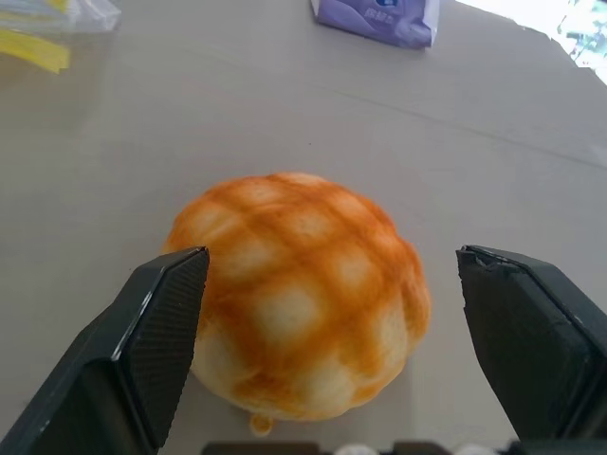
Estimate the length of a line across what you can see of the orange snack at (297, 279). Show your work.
Real size ≈ 8.1 cm
Edges: (272, 174), (331, 418)
Size in pixels = sqrt((331 - 272)^2 + (418 - 174)^2) = 251 px
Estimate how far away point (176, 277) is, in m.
0.08
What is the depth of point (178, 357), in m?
0.08
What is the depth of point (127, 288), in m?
0.07
